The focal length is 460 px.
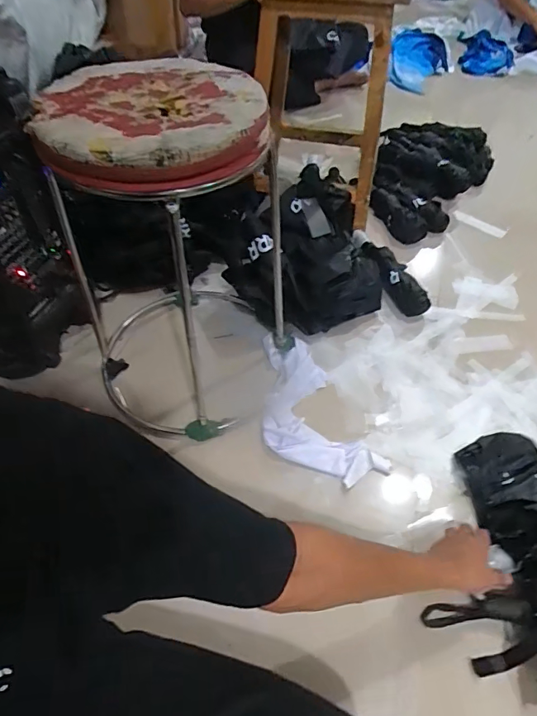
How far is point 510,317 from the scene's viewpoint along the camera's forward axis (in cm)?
99.4

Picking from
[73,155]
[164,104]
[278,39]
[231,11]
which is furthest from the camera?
[231,11]

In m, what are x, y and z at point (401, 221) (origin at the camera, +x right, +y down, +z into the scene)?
(0.336, -0.344, 1.166)

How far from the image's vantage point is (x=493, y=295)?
1.027 meters

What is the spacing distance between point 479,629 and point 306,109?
1.724 meters

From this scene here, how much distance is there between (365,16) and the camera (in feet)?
2.727

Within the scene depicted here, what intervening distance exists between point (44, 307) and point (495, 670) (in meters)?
0.893

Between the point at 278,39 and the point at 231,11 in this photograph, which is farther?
the point at 231,11

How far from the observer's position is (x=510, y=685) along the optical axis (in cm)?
57.7

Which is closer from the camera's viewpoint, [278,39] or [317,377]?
[317,377]

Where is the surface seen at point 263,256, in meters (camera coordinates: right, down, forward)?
(-0.009, -0.191, 0.869)

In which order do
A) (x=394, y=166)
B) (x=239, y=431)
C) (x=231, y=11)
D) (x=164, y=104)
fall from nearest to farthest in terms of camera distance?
(x=164, y=104) < (x=239, y=431) < (x=394, y=166) < (x=231, y=11)

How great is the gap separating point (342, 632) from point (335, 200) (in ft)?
2.801

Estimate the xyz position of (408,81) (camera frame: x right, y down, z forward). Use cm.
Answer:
(54.9, -108.3, 180.4)

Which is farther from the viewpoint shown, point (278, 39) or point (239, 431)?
point (278, 39)

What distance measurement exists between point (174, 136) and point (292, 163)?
3.508 ft

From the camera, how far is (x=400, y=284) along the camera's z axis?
1009 mm

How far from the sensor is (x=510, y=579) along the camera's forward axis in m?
0.607

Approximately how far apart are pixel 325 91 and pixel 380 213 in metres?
0.988

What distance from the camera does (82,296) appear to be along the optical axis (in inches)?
35.73

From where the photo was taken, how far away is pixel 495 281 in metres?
1.055

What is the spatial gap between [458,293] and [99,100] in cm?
81.8

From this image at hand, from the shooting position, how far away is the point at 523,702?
0.569 m
